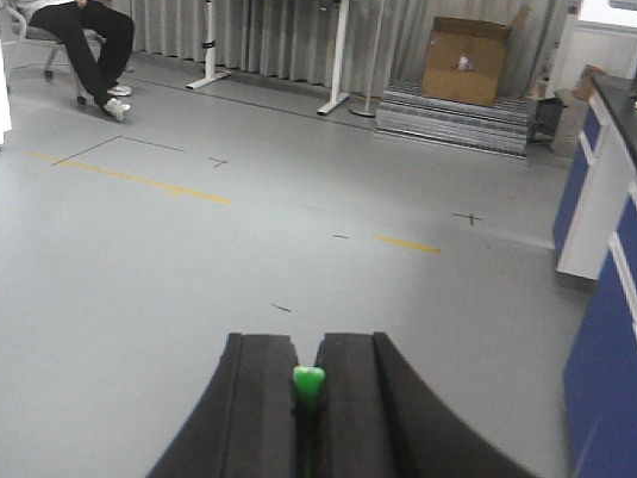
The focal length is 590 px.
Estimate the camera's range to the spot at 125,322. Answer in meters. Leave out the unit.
1.779
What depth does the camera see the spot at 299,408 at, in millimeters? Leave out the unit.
97
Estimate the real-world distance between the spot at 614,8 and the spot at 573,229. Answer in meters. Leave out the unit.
0.825
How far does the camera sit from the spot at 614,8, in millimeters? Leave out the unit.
2164
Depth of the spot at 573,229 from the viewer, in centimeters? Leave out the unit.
213.7
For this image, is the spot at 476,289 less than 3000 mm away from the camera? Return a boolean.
True
